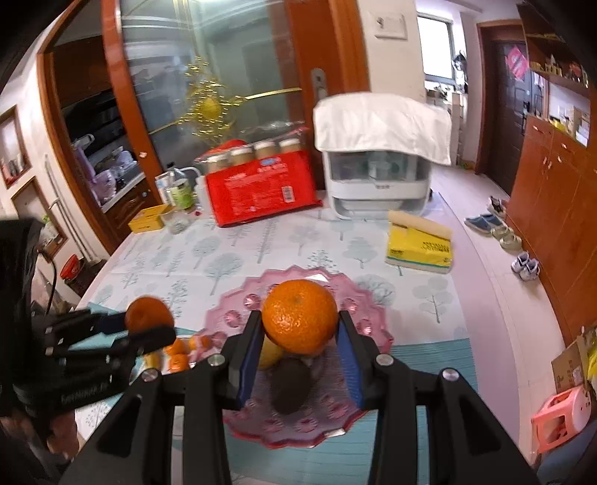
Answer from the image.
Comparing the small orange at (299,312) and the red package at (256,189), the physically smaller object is the small orange.
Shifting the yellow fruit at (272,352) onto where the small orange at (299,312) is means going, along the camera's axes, 3.5 cm to the right, 10.1 cm up and 17.8 cm back.
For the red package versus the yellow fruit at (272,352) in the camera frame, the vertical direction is up.
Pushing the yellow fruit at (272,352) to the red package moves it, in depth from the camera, farther
